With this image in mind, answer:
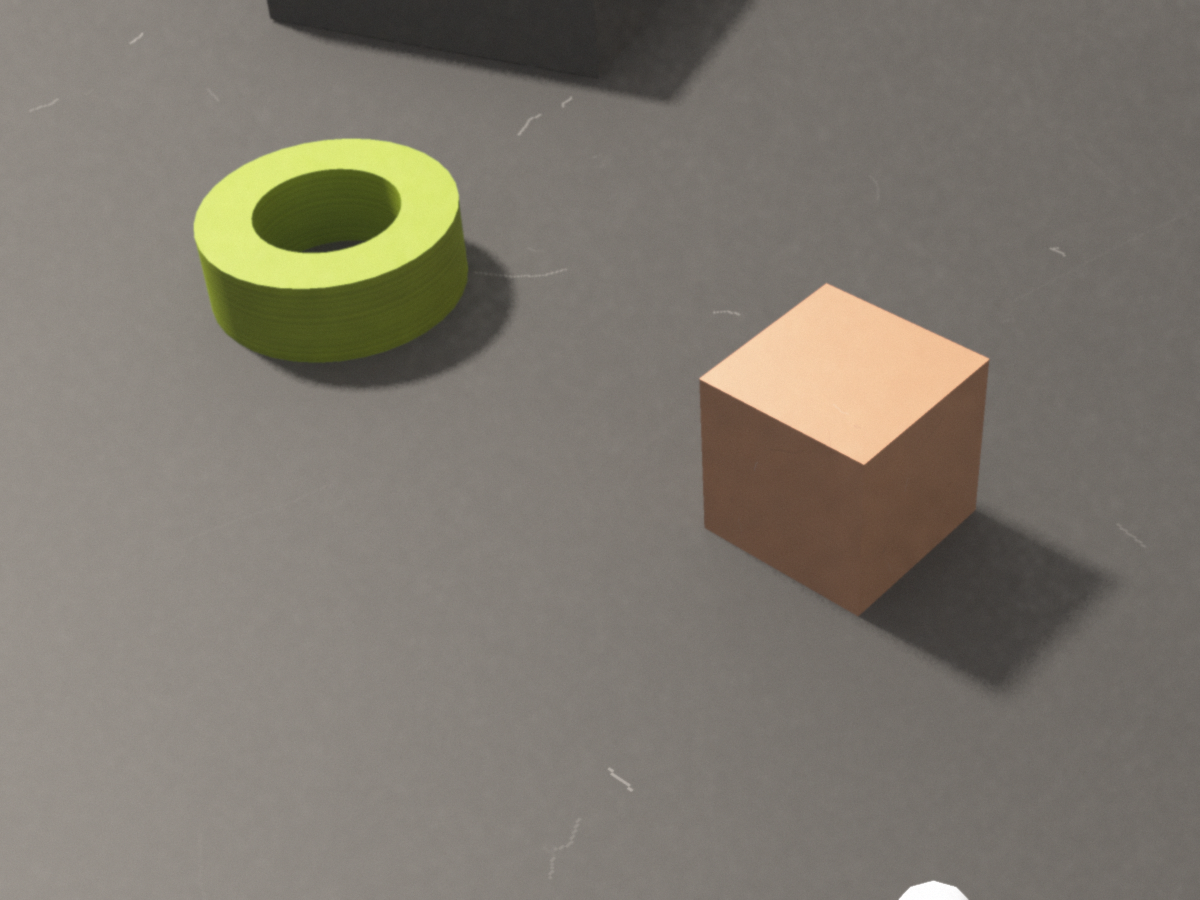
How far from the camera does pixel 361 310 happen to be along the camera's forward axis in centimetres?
39.2

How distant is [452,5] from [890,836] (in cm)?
26.5

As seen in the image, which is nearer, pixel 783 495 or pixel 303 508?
pixel 783 495

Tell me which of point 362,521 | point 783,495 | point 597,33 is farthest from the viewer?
point 597,33

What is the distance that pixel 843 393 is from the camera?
12.82 inches

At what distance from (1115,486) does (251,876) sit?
6.72 inches

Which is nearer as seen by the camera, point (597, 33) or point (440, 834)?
point (440, 834)

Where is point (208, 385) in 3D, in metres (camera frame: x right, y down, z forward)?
(-0.081, -0.013, 0.395)

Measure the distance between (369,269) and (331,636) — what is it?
0.283 ft

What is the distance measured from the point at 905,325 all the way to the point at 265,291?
0.132 m

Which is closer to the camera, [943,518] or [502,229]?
[943,518]

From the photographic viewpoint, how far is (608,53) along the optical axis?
48.0 centimetres

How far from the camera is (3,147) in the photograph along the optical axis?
1.547 ft

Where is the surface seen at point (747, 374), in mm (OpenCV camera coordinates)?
(25, -13, 331)

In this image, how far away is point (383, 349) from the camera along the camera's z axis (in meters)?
0.400

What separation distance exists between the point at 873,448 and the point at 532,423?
87mm

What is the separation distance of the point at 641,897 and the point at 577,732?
35 millimetres

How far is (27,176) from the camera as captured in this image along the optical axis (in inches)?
18.14

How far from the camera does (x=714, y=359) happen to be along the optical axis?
0.392 meters

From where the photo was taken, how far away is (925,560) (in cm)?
34.4

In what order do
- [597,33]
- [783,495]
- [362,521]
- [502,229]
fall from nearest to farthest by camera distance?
[783,495], [362,521], [502,229], [597,33]

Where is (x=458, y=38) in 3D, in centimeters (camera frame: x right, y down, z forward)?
(-3.6, -10.5, 48.9)

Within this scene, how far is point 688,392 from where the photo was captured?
0.384 metres
